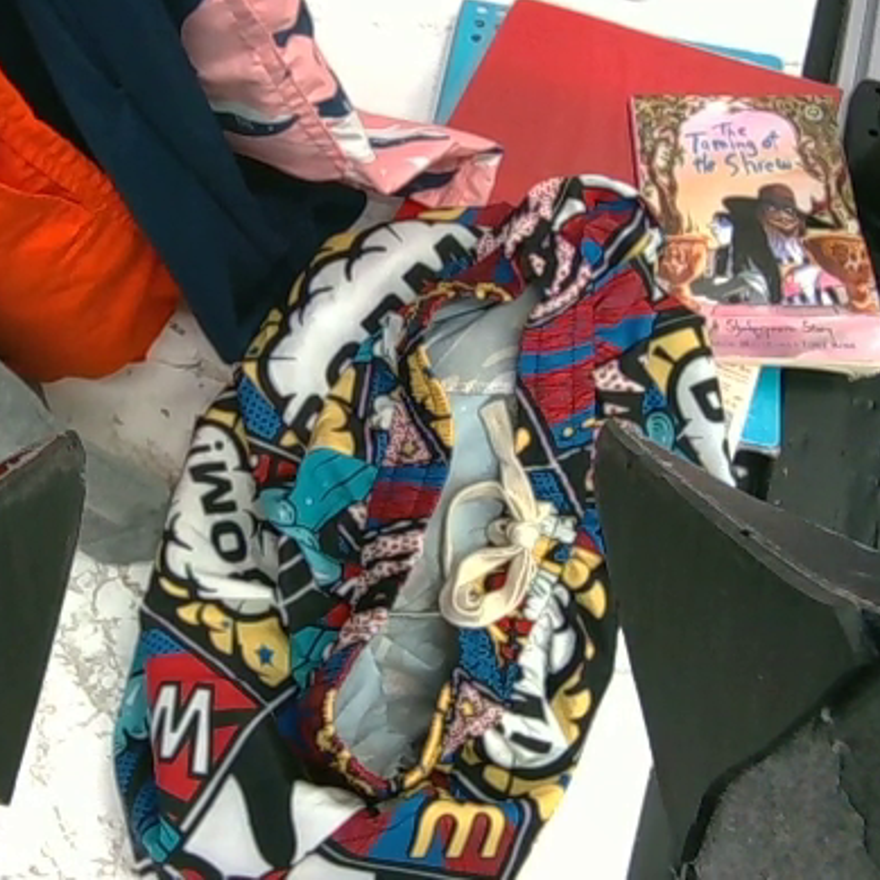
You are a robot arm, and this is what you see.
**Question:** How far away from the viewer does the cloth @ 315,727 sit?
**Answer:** 39.2cm

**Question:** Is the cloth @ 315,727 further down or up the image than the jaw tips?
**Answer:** down

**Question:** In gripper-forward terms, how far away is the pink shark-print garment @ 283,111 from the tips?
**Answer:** 25.2cm

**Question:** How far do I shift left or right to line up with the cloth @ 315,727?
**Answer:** left: 1.1cm

